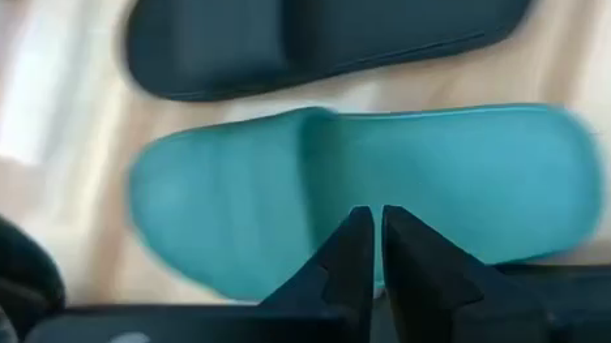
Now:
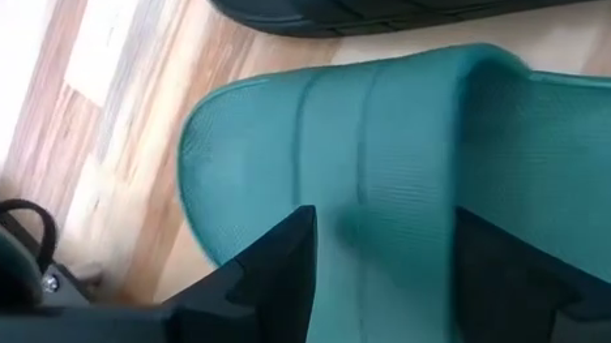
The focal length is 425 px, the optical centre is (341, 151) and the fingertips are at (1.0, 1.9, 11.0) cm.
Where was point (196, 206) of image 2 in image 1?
[148, 228]
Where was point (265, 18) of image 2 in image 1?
[180, 94]
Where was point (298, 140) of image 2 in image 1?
[219, 172]
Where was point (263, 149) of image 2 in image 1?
[195, 182]
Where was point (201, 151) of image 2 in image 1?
[146, 191]
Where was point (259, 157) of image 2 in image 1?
[193, 187]
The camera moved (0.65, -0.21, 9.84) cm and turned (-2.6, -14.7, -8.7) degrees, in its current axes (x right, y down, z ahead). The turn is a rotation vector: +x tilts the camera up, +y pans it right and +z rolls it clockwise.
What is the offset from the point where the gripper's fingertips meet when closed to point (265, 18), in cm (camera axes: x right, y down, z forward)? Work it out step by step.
In image 1: (180, 94)
Lens distortion: small
With the camera's turn undone = (180, 94) rotated by (2.6, 14.7, 8.7) degrees = (306, 63)
Shift in y = 63 - 18 = 45 px
Pixels from centre = 63 - 151 = -88 px
Depth = (focal length * move down - pixels from centre * move ahead) / shift = (425 * (-0.21) - (-88) * 9.84) / 45 = (-89.25 - (-865.92)) / 45 = 776.67 / 45 = 17.3 cm
Right of the camera = (x - centre x) * depth / focal length = (265 - 341) * 17.3 / 425 = -3.1 cm
Down from the camera = (y - centre y) * depth / focal length = (18 - 151) * 17.3 / 425 = -5.4 cm
Offset = (right, down, depth) - fingertips = (-3.1, -5.4, 17.3) - (1.0, 1.9, 11.0) = (-4.1, -7.3, 6.3) cm
Between the fingers? no
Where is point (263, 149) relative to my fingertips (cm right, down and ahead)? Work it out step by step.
In image 1: (195, 182)
Lens distortion: small
With the camera's turn undone = (195, 182) rotated by (2.6, 14.7, 8.7) degrees = (308, 148)
Shift in x = 308 - 263 = 45 px
Pixels from centre = 308 - 341 = -33 px
Depth = (focal length * move right - pixels from centre * move ahead) / shift = (425 * 0.65 - (-33) * 9.84) / 45 = (276.25 - (-324.72)) / 45 = 600.97 / 45 = 13.4 cm
Right of the camera = (x - centre x) * depth / focal length = (263 - 341) * 13.4 / 425 = -2.5 cm
Down from the camera = (y - centre y) * depth / focal length = (149 - 151) * 13.4 / 425 = -0.1 cm
Offset = (right, down, depth) - fingertips = (-2.5, -0.1, 13.4) - (1.0, 1.9, 11.0) = (-3.5, -2.0, 2.4) cm
Between the fingers? no
